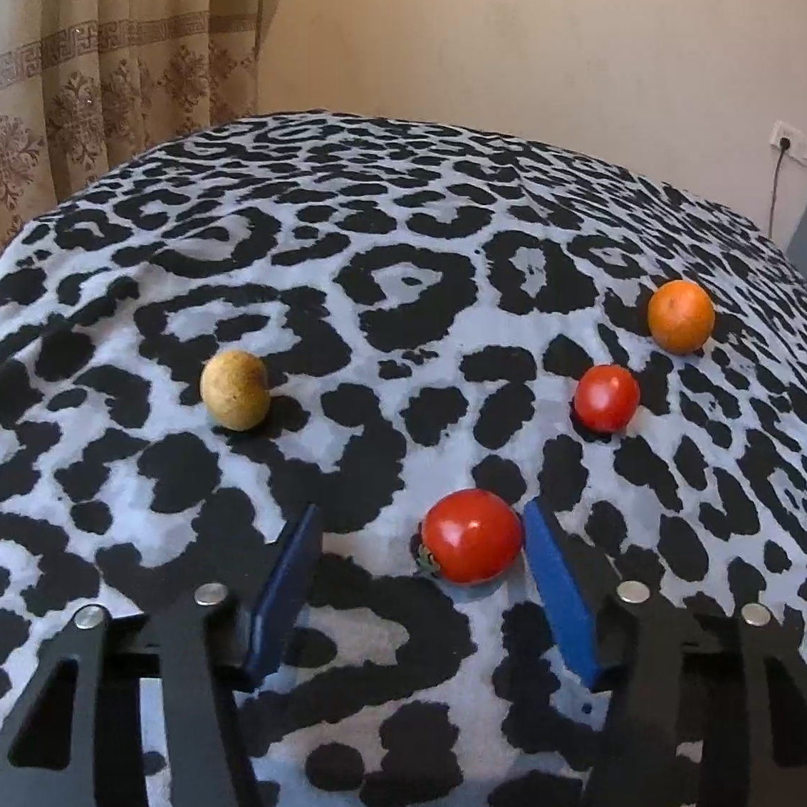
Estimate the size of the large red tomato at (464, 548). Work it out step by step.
Physical size ≈ 2.8 cm
Edge pixels: (448, 582), (492, 493)
Apparent size = √((492 - 448)² + (582 - 493)²) = 99 px
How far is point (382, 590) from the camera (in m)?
0.119
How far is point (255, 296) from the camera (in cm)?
19.2
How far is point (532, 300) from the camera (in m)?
0.221
